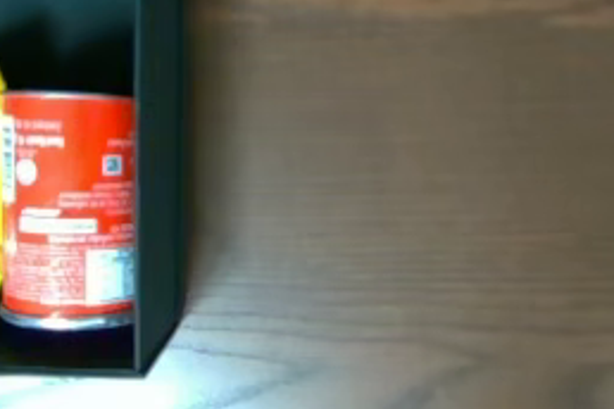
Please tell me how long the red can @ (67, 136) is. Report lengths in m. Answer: It comes to about 0.102 meters.
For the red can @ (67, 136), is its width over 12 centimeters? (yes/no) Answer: no
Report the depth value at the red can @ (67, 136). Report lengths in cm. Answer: About 32.9 centimeters from the camera.
